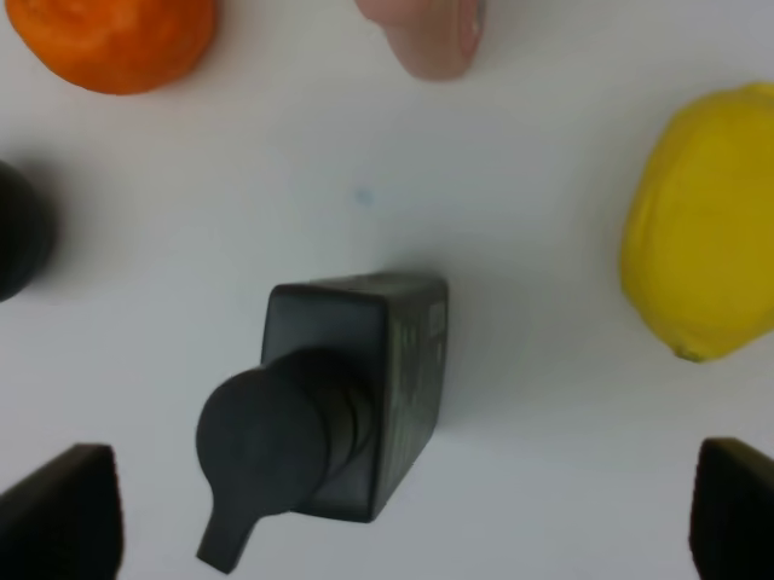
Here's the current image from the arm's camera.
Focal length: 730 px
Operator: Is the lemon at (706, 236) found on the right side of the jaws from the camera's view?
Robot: Yes.
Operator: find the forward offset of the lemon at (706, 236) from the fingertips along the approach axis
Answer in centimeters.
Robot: Approx. 11.3 centimeters.
